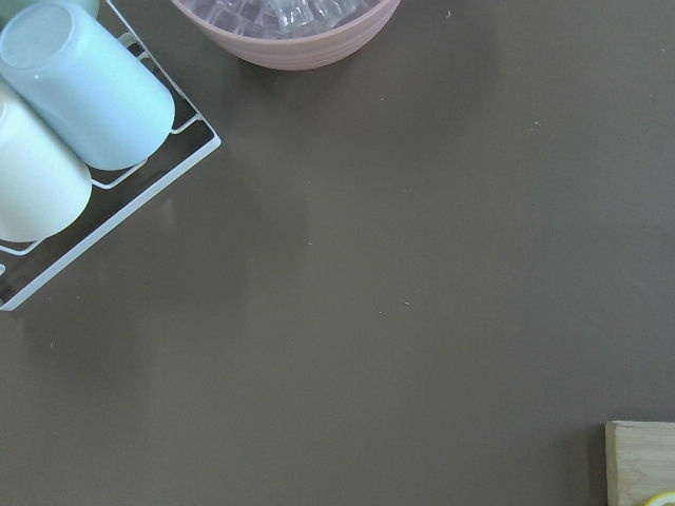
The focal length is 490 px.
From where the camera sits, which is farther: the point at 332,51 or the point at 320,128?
the point at 320,128

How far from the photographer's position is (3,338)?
0.39 metres

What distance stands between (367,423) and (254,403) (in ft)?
0.28

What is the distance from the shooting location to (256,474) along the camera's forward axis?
36.4cm

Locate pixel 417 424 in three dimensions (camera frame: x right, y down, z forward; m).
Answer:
(0.059, 0.125, 0.365)

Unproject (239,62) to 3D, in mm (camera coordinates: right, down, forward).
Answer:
(-84, -167, 423)

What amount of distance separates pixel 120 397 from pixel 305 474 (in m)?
0.15

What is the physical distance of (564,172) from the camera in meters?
0.39

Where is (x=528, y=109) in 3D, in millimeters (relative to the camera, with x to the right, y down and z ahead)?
(157, -121, 405)

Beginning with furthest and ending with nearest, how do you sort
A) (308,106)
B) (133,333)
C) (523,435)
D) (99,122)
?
(308,106) → (133,333) → (523,435) → (99,122)

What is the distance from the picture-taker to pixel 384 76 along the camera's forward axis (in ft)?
1.36

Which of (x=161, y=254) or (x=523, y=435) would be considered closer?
(x=523, y=435)

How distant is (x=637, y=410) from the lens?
14.13 inches

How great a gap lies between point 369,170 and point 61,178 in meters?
0.22

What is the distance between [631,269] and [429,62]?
0.23 m

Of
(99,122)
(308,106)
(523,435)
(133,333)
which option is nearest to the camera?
(99,122)

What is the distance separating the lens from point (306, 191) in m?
0.40

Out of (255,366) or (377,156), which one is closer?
(255,366)

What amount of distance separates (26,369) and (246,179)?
22.9 centimetres

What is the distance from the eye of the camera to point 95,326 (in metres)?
0.39

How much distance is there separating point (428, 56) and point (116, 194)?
285mm

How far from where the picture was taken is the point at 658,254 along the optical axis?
0.38 m

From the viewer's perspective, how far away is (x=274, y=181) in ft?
1.32
